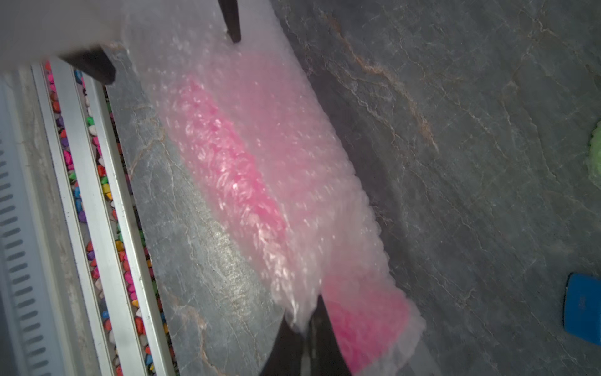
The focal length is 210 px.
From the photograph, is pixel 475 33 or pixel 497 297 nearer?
pixel 497 297

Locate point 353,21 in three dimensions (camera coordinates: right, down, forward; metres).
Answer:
(0.054, -0.159, 0.222)

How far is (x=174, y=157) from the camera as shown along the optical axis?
0.21m

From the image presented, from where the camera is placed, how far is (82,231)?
0.21 metres

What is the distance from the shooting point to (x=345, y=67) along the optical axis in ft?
0.72

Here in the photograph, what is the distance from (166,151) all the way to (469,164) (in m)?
0.30

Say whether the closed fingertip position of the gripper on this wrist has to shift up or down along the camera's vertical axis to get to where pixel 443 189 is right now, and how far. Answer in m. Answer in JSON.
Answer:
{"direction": "up", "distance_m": 0.045}

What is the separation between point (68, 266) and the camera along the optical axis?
8.12 inches

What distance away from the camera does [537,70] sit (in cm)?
21.8

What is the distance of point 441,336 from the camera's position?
0.647ft

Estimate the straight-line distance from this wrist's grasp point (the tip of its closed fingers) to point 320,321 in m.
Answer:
0.02

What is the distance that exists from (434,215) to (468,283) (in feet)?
0.22

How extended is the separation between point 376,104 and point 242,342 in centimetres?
25.2

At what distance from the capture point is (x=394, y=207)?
0.678ft

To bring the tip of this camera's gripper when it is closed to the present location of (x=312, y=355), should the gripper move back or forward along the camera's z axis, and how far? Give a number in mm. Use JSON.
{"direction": "back", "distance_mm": 31}

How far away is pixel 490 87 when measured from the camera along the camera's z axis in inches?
8.54

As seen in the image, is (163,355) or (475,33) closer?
(163,355)

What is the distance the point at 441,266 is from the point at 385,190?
0.281 feet

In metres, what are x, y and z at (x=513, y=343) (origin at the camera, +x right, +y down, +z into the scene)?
(0.197, 0.140, 0.196)

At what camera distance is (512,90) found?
217 millimetres

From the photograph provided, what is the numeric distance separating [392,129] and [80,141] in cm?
32.0

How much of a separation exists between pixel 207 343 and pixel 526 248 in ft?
1.03

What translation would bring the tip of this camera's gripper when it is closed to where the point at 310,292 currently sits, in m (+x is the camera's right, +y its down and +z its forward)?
(0.003, -0.009, -0.009)

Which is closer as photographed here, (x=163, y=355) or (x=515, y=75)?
(x=163, y=355)

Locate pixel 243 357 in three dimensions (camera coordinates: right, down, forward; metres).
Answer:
(-0.055, 0.151, 0.196)
